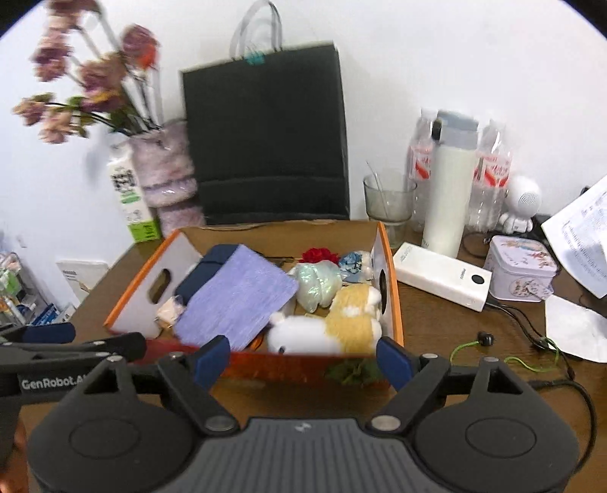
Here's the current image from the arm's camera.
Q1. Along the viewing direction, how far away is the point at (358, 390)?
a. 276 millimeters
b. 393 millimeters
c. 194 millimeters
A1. a. 276 millimeters

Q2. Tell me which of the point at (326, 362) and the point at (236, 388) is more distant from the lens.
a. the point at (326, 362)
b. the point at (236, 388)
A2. b. the point at (236, 388)

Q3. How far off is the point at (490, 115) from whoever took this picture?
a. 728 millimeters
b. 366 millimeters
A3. b. 366 millimeters

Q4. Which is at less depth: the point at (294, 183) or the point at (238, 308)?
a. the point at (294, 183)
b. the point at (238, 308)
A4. b. the point at (238, 308)

